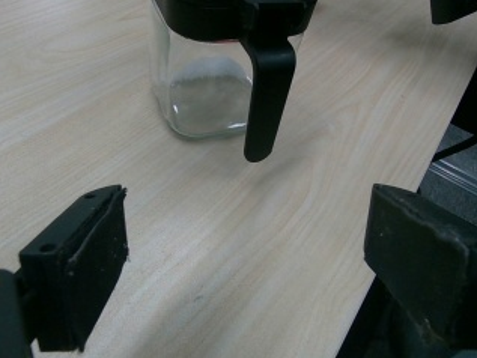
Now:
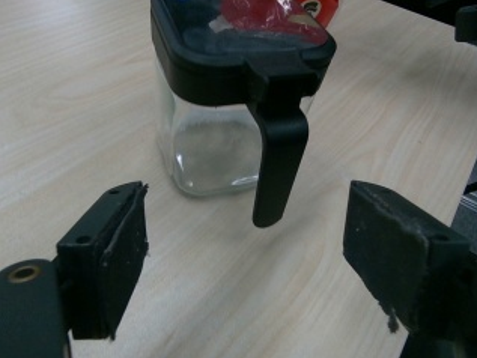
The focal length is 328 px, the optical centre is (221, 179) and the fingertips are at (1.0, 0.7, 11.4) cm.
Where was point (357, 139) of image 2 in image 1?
[343, 92]
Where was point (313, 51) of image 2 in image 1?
out of view
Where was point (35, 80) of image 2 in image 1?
[30, 33]
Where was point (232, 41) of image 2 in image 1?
out of view
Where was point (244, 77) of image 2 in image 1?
[236, 9]
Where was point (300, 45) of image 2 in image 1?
out of view
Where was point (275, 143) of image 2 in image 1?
[264, 72]
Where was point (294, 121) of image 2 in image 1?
[282, 51]
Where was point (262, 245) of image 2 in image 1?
[253, 182]
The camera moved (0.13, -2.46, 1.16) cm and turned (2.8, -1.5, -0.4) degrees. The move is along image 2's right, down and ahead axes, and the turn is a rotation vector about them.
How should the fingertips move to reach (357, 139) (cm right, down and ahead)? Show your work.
Match in image 1: (343, 92)
Lens distortion: small
With the camera's turn undone = (343, 92) rotated by (-2.8, 1.5, 0.4) degrees = (352, 109)
Parallax in y = 109 - 139 = -30 px
Pixels from centre = 109 - 179 = -70 px
Depth = (focal length * move down - pixels from centre * move ahead) / parallax = (328 * (-2.46) - (-70) * 1.16) / (-30) = (-806.88 - (-81.2)) / (-30) = -725.68 / (-30) = 24.2 cm
Right of the camera = (x - centre x) * depth / focal length = (357 - 221) * 24.2 / 328 = 10.0 cm
Down from the camera = (y - centre y) * depth / focal length = (139 - 179) * 24.2 / 328 = -3.0 cm
From the fingertips = (right, down, depth) - fingertips = (10.0, -3.0, 24.2) - (1.0, 0.7, 11.4) = (9.0, -3.7, 12.8) cm
Would the fingertips close on that exact spot? no
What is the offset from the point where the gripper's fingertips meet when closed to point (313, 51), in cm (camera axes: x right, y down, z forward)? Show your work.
Match in image 1: out of view, so can't triangulate
Estimated depth ≈ 13.2 cm
Right of the camera = (x - centre x) * depth / focal length = (313 - 221) * 13.2 / 328 = 3.7 cm
Down from the camera = (y - centre y) * depth / focal length = (51 - 179) * 13.2 / 328 = -5.2 cm
From the fingertips = (right, down, depth) - fingertips = (3.7, -5.2, 13.2) - (1.0, 0.7, 11.4) = (2.7, -5.9, 1.8) cm
Would the fingertips close on that exact spot? no
